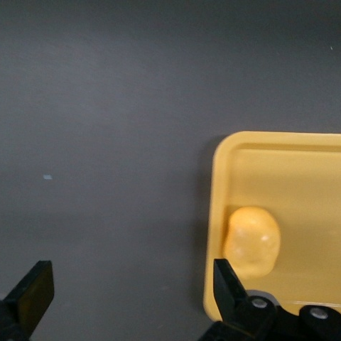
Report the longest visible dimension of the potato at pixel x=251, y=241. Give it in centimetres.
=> approx. 9.0 cm
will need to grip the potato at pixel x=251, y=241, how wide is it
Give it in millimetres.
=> approx. 64 mm
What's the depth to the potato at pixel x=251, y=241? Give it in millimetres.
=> approx. 325 mm
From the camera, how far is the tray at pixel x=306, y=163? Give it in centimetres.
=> approx. 35.3 cm
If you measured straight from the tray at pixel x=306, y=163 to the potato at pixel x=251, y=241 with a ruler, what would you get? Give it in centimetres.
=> approx. 12.7 cm
